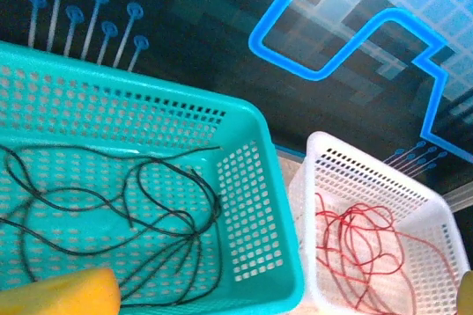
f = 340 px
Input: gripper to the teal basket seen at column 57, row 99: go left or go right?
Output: Going by the photo, left.
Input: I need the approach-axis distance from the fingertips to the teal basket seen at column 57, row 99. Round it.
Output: 0.27 metres ahead.
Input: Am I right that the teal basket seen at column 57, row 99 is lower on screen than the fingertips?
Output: No.
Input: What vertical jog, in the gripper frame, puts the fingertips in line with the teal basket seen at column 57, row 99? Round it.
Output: Move 0.03 metres down.
